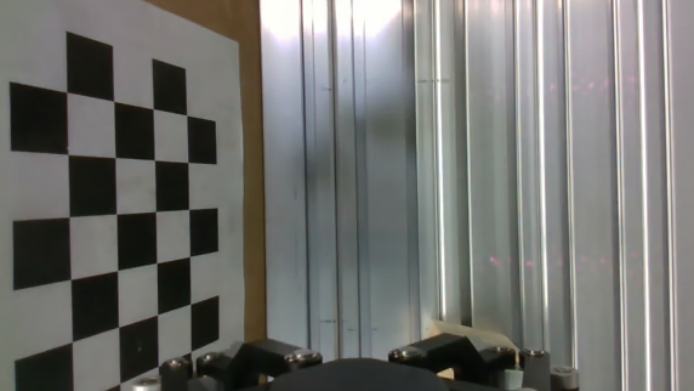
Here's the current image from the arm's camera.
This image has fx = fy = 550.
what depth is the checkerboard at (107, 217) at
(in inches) The checkerboard at (107, 217) is at a depth of 11.2 inches.
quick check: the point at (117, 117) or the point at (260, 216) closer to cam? When the point at (117, 117) and the point at (260, 216) are compared by distance to the camera, the closer is the point at (117, 117).
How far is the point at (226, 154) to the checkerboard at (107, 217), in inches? A straight line from the point at (226, 154) to the checkerboard at (107, 217) would be 4.4 inches long.
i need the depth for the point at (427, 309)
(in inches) The distance from the camera to the point at (427, 309) is 16.8 inches.
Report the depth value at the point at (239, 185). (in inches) From the viewpoint of this photo, the point at (239, 185) is 15.6 inches away.
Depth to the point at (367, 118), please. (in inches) The range from the camera to the point at (367, 118) is 16.8 inches.
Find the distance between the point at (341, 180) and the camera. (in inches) Judging by eye, the point at (341, 180) is 16.8 inches from the camera.
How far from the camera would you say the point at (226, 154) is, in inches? Looking through the camera, the point at (226, 154) is about 15.1 inches away.
